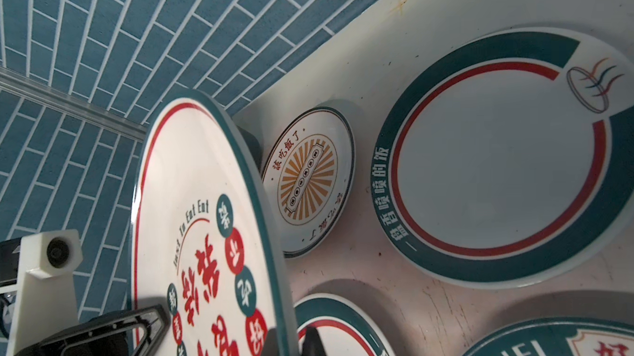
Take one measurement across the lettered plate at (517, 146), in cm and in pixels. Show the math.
Physical span ≈ 17.8 cm
Edge pixels: (460, 47), (570, 268)
Span in the image = √((570 - 460)² + (268 - 47)²) = 247 px
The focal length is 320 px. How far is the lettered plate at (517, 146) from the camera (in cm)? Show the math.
Distance from the camera = focal length × physical span / span in the image = 320 × 17.8 / 247 = 23.1 cm
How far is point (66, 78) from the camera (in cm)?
69.4
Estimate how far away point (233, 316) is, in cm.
13.2
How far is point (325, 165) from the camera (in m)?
0.38
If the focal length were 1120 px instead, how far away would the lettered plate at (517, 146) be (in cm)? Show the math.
Distance from the camera = focal length × physical span / span in the image = 1120 × 17.8 / 247 = 80.7 cm
